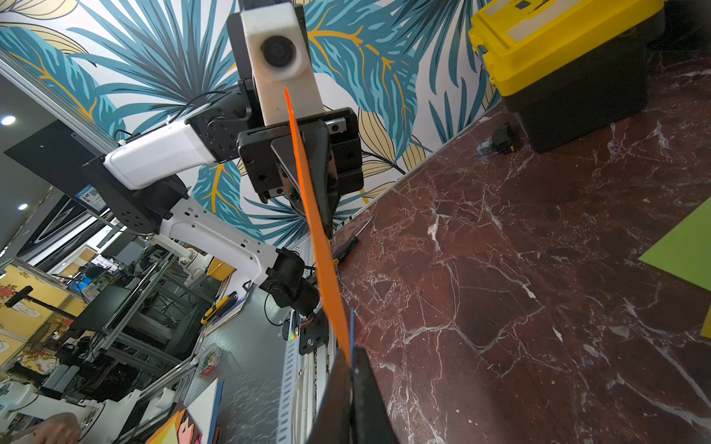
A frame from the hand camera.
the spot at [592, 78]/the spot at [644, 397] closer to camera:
the spot at [644, 397]
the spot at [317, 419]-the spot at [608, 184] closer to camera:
the spot at [317, 419]
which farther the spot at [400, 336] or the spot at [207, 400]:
the spot at [207, 400]
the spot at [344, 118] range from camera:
8.4 inches
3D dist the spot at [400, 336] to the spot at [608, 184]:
13.8 inches
